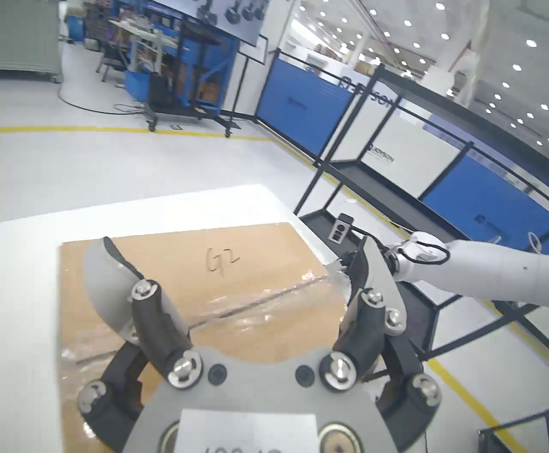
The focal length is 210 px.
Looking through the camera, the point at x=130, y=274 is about 7.7 cm away.
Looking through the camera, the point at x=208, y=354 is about 5.9 cm away.
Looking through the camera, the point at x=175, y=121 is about 246.3 cm away.
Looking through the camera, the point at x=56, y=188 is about 115.6 cm away.
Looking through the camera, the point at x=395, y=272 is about 40.3 cm away.
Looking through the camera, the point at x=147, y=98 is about 212.0 cm away.
